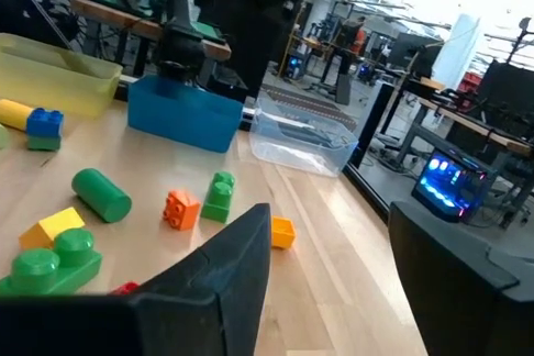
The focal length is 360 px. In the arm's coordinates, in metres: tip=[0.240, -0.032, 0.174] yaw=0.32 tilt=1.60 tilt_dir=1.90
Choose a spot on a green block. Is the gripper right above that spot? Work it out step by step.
Green block: at (54, 271)
Where the gripper would land: below the image
Error right in the image ≈ -0.131 m
Error up in the image ≈ 0.109 m
Image right, in the arm's axes = (cos(yaw), sin(yaw)) = (cos(0.32), sin(0.32)) = (0.949, 0.315)
Image up, in the arm's axes = (-sin(yaw), cos(yaw)) = (-0.315, 0.949)
Move = error right * image right + error up * image up = -0.131 * (0.949, 0.315) + 0.109 * (-0.315, 0.949) = (-0.159, 0.062) m
New position = tip + move = (0.240, -0.032) + (-0.159, 0.062) = (0.081, 0.030) m
Length of the move = sqrt((-0.159)^2 + 0.062^2) = 0.171 m
Lined up (within 0.02 m)? 0.171 >= 0.02, so no
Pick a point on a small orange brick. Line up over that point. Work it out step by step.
Small orange brick: at (181, 211)
Where the gripper would land: below the image
Error right in the image ≈ -0.079 m
Error up in the image ≈ 0.239 m
Image right, in the arm's axes = (cos(yaw), sin(yaw)) = (cos(0.32), sin(0.32)) = (0.949, 0.315)
Image up, in the arm's axes = (-sin(yaw), cos(yaw)) = (-0.315, 0.949)
Move = error right * image right + error up * image up = -0.079 * (0.949, 0.315) + 0.239 * (-0.315, 0.949) = (-0.150, 0.202) m
New position = tip + move = (0.240, -0.032) + (-0.150, 0.202) = (0.090, 0.170) m
Length of the move = sqrt((-0.150)^2 + 0.202^2) = 0.252 m
Lined up before the move (within 0.02 m)? 0.252 >= 0.02, so no
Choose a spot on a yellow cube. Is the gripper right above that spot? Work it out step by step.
Yellow cube: at (37, 238)
Where the gripper would land: below the image
Error right in the image ≈ -0.164 m
Error up in the image ≈ 0.142 m
Image right, in the arm's axes = (cos(yaw), sin(yaw)) = (cos(0.32), sin(0.32)) = (0.949, 0.315)
Image up, in the arm's axes = (-sin(yaw), cos(yaw)) = (-0.315, 0.949)
Move = error right * image right + error up * image up = -0.164 * (0.949, 0.315) + 0.142 * (-0.315, 0.949) = (-0.200, 0.083) m
New position = tip + move = (0.240, -0.032) + (-0.200, 0.083) = (0.040, 0.051) m
Length of the move = sqrt((-0.200)^2 + 0.083^2) = 0.217 m
Lined up (within 0.02 m)? 0.217 >= 0.02, so no
